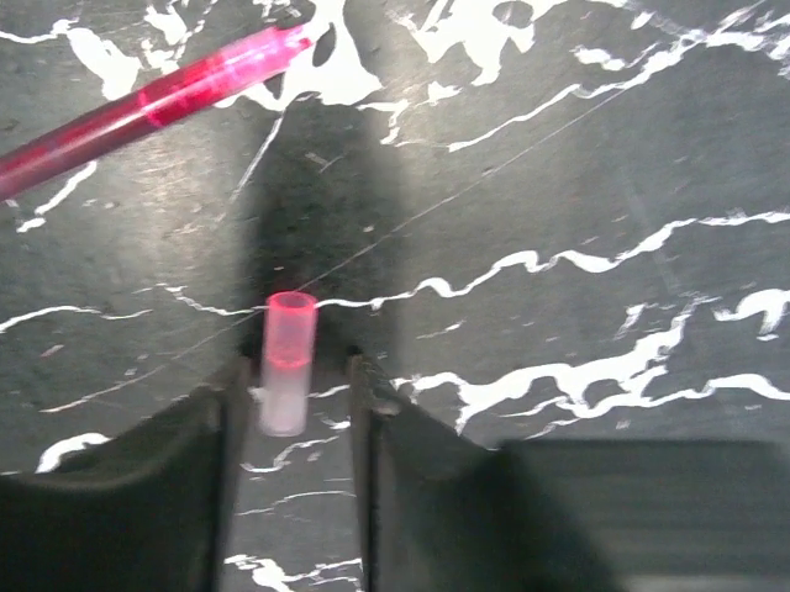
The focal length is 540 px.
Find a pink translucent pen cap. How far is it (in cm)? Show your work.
Position in the image: (291, 305)
Opposite edges: (262, 362), (311, 365)
Apparent span = sqrt((311 - 262)**2 + (365 - 362)**2) = 49 px
Real span ~ 1.4 cm
Depth = focal length * real span / apparent span = 540 * 1.4 / 49 = 15.4 cm
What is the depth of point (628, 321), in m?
0.148
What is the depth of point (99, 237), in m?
0.137
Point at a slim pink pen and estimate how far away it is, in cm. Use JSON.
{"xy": [256, 58], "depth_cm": 11.5}
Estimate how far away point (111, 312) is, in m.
0.145
